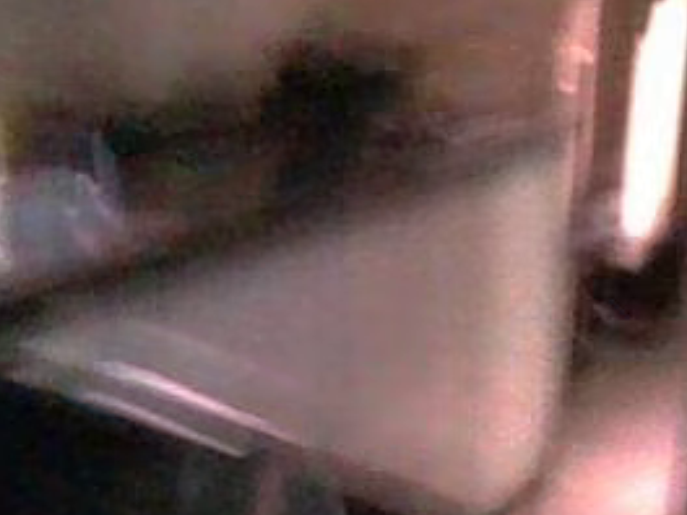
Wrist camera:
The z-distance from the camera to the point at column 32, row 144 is 91.8 centimeters.
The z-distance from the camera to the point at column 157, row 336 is 87.1 centimeters.
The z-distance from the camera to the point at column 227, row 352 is 91.1 centimeters.
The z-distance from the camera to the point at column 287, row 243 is 92.6 centimeters.
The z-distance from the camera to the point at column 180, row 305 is 87.4 centimeters.
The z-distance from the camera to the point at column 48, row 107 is 98.2 centimeters.
